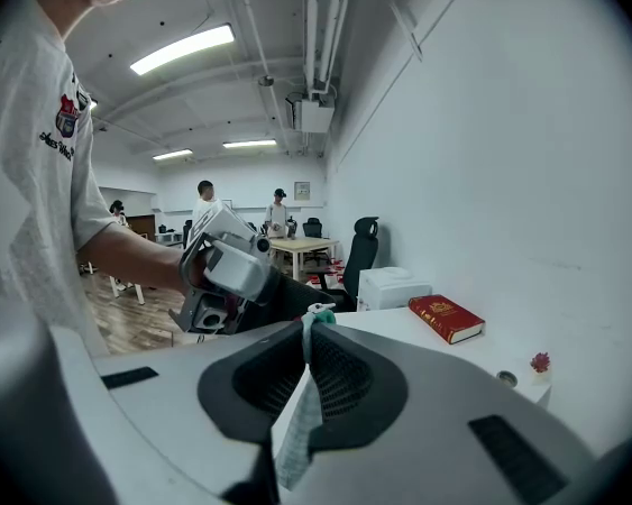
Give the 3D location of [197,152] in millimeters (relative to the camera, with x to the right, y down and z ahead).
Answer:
(-3637, -3021, 3992)

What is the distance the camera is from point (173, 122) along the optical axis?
251.3 centimetres

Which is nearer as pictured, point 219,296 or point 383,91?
point 219,296

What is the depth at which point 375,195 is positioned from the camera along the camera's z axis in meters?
1.472

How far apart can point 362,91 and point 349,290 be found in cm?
217.8

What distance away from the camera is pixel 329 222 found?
4.232m

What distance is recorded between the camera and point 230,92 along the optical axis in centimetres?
206.9

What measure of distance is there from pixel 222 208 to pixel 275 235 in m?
3.091

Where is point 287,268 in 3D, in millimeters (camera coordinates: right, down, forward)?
(-632, 372, 3804)

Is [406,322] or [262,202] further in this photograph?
[262,202]

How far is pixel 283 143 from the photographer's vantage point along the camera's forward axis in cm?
405.6

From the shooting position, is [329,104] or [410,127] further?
[329,104]

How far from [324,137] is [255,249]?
4557 millimetres

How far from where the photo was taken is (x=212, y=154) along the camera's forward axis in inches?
166.41

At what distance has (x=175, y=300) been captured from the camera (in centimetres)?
209.0

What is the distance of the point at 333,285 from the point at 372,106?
6.248 feet

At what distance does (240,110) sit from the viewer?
2638 mm
